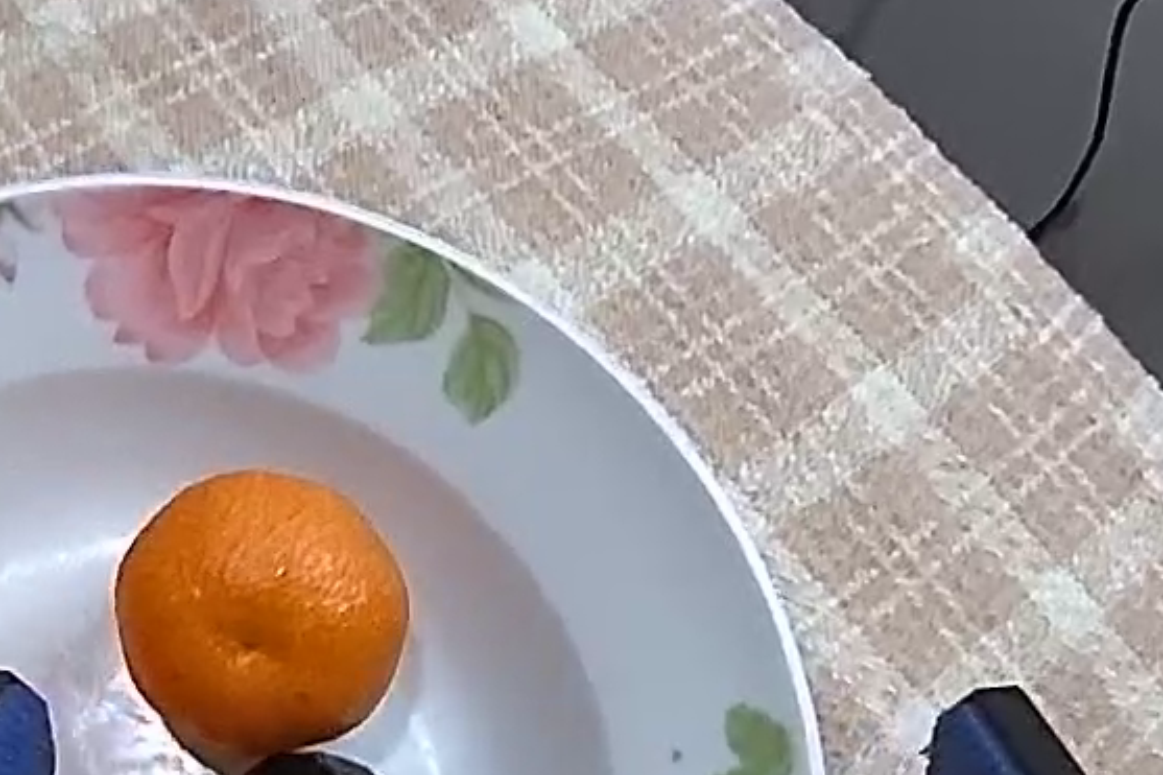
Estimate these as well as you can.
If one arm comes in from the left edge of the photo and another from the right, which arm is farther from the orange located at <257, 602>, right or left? right
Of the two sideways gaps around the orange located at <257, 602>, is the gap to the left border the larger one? no
